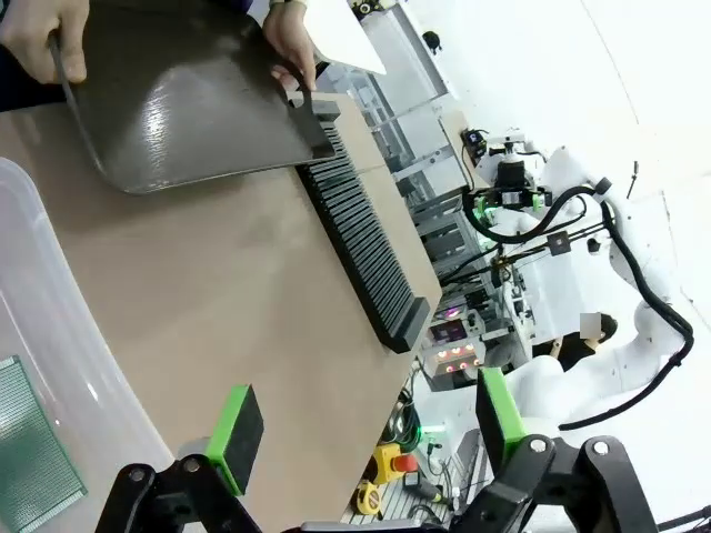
Can you estimate how far the point at (478,288) is from the point at (388,485)?
1. 81.0 inches
2. 194.3 inches
3. 125.4 inches
Answer: 1
Of the point at (694,214) and the point at (393,458), which one is farther from the camera?
1. the point at (393,458)
2. the point at (694,214)
Answer: 2
What's the camera's distance to the point at (484,315)?
1. 109.5 inches
2. 289.9 inches
3. 471.5 inches
4. 178.2 inches
Answer: 1
Would you say the point at (388,485) sits under 70 inches away from the camera?
1. Yes
2. No
Answer: 1
